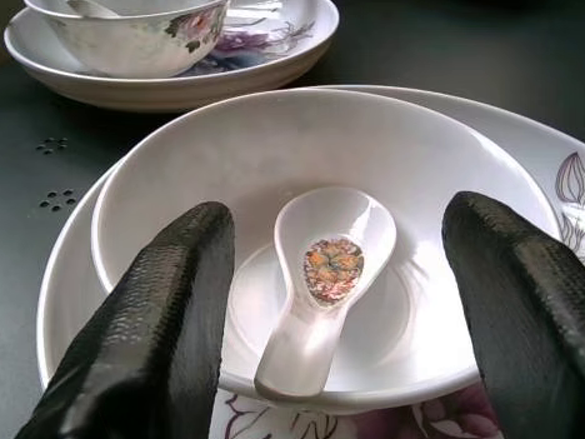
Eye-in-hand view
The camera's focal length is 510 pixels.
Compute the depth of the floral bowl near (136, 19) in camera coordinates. Around 10.3 in.
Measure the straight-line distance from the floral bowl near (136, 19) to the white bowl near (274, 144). Best guess: 4.9 in.
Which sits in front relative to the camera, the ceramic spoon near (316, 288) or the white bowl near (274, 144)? The ceramic spoon is nearer the lens.
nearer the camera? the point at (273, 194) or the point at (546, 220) The point at (546, 220) is the nearer one.
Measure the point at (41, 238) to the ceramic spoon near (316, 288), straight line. About 4.8 in, straight-line.
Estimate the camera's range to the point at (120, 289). About 2.8 in from the camera.
